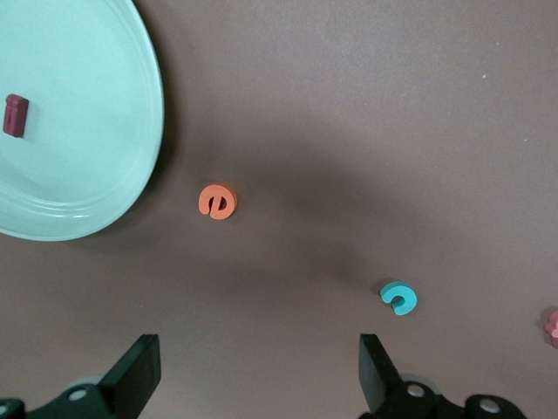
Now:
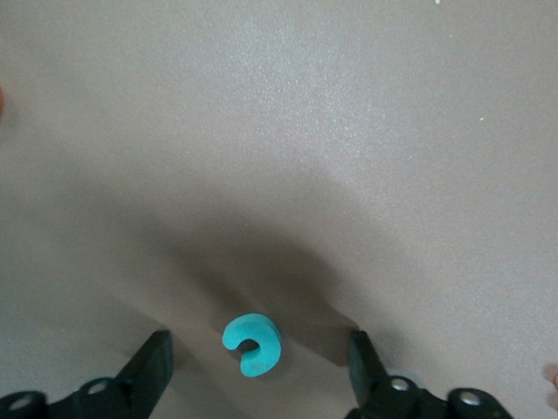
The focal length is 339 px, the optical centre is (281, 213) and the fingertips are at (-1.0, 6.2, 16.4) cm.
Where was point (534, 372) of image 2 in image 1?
out of view
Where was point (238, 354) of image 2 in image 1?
[390, 304]
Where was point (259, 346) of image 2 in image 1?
[403, 298]
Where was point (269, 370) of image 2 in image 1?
[411, 311]
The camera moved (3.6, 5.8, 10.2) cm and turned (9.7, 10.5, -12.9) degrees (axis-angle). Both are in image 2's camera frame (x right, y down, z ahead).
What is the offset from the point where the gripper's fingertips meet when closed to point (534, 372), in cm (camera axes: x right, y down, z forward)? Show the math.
In image 1: out of view, so can't triangulate
Depth ≈ 15.0 cm
Right of the camera = (x - centre x) × depth / focal length = (534 - 281) × 15.0 / 339 = 11.2 cm
Down from the camera = (y - centre y) × depth / focal length = (372 - 213) × 15.0 / 339 = 7.0 cm
Offset = (right, down, depth) - fingertips = (11.2, 7.0, 15.0) - (-1.0, 6.2, 16.4) = (12.2, 0.8, -1.4) cm
Would the fingertips close on that exact spot? no
